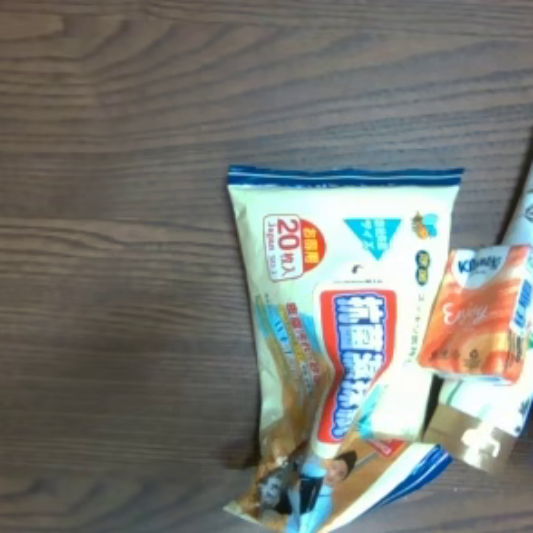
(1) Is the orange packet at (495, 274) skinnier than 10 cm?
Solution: Yes.
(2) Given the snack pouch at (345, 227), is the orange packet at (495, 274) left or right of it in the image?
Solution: Right.
